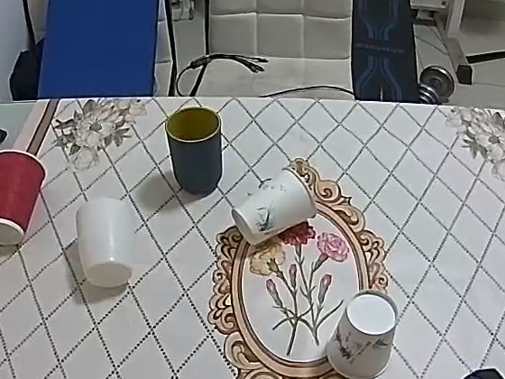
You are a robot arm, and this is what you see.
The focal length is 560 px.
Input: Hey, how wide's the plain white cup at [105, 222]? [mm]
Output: ~69 millimeters
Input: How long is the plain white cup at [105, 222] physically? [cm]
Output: ~10.9 centimeters
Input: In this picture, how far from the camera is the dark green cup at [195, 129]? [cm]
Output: ~73.3 centimeters
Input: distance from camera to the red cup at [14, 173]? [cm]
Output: ~71.5 centimeters
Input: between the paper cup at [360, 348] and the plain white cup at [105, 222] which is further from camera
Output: The plain white cup
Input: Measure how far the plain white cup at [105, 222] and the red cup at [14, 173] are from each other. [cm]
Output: ~16.5 centimeters
